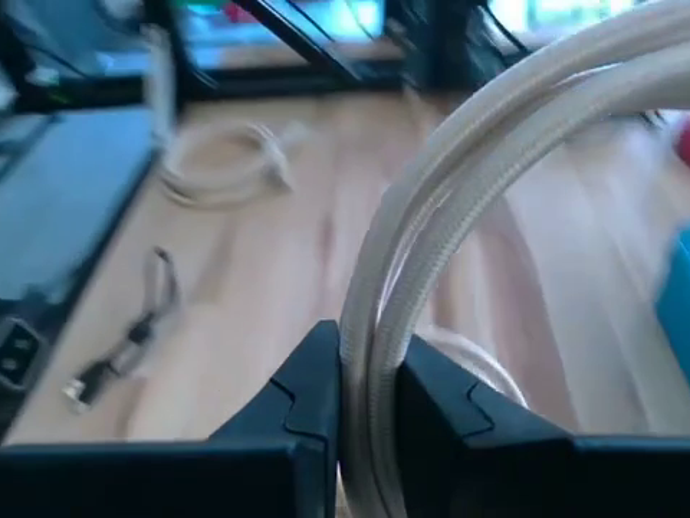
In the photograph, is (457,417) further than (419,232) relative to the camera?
No

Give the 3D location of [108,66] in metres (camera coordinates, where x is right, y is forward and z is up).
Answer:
(-0.375, 0.714, 0.304)

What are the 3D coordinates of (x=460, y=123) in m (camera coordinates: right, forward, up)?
(0.020, 0.082, 0.024)

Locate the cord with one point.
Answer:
(427, 274)

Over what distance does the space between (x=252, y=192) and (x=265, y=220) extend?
50 millimetres

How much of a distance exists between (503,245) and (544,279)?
0.048 meters

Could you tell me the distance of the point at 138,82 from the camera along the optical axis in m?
0.674

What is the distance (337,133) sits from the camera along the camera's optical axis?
0.571 meters

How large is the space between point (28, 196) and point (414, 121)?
2.012 metres

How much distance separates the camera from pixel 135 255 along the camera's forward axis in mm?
454

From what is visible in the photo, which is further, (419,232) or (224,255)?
(224,255)

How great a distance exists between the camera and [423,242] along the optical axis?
0.084m

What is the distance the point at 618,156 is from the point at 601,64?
490 mm

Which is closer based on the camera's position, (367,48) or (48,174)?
(367,48)

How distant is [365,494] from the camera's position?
0.086 metres

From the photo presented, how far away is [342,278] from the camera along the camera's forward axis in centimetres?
41.4

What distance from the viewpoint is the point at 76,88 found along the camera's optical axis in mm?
675

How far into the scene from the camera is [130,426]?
13.10 inches
